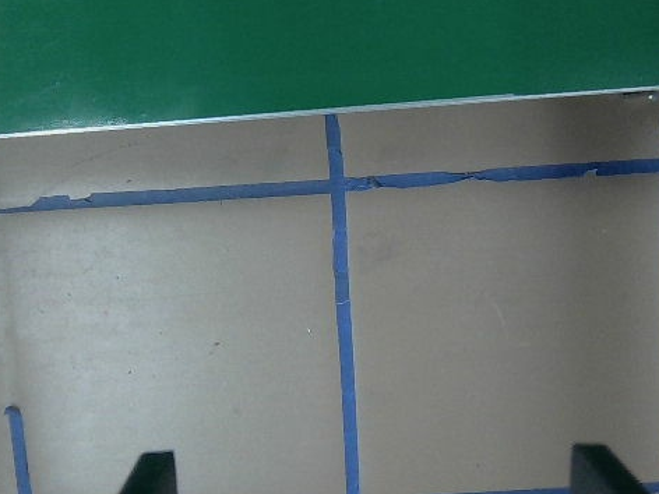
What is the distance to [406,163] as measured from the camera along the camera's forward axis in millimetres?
452

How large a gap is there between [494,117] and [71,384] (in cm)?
36.0

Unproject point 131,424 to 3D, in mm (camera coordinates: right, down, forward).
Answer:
(-146, 131, 481)

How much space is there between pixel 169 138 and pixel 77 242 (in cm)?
10.0

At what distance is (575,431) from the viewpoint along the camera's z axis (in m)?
0.482

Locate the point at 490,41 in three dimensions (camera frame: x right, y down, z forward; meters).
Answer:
(0.093, -0.119, 0.369)

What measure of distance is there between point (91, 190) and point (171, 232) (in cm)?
6.3

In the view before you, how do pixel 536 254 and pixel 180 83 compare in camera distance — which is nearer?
pixel 180 83

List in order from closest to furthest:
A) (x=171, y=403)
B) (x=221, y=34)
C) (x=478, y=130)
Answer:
(x=221, y=34), (x=478, y=130), (x=171, y=403)

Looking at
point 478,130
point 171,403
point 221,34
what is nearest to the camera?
point 221,34

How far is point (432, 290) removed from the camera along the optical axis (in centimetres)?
46.6

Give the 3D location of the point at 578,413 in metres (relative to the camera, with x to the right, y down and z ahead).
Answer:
(0.183, 0.122, 0.480)

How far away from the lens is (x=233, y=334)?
1.545 ft

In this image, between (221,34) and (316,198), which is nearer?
(221,34)

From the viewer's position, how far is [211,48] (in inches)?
14.55

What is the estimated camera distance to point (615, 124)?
1.470 feet

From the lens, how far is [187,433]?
48.2 centimetres

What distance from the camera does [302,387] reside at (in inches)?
18.78

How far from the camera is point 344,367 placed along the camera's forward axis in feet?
1.558

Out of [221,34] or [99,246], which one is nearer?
[221,34]

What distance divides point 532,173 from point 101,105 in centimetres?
28.9

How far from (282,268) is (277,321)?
39mm

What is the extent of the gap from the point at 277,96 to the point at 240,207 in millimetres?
108
